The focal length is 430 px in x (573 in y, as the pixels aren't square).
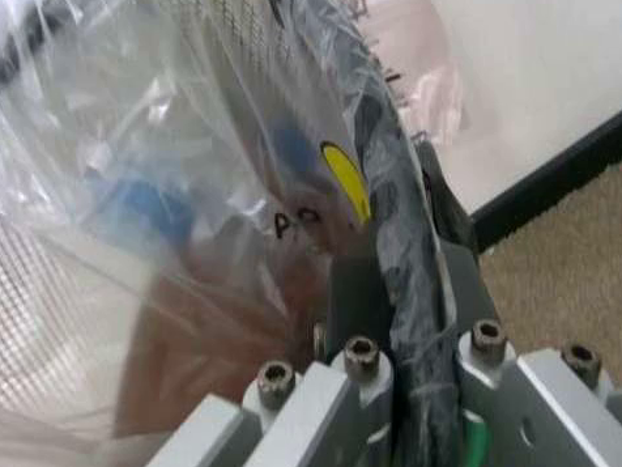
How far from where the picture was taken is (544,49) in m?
0.400

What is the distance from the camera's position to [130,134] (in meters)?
0.174

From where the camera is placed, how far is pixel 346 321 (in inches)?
3.83

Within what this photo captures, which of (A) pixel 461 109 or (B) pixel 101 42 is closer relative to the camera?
(B) pixel 101 42

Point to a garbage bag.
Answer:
[126,209]

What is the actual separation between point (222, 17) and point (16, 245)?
0.395ft

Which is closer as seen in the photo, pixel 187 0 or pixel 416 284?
pixel 416 284

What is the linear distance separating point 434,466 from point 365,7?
0.977 feet

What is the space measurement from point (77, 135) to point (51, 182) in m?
0.020

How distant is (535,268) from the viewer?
47.3cm

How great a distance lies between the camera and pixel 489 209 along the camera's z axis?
497 millimetres

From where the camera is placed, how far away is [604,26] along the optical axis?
1.279 ft

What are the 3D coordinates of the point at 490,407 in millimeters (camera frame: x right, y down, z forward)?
(36, 26, 81)

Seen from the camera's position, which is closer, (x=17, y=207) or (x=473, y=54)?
(x=17, y=207)

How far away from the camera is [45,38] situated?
0.510ft

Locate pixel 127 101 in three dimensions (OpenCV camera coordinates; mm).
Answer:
(-69, -37, 166)

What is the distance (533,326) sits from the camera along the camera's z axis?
1.457 ft

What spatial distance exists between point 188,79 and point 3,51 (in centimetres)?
6.4
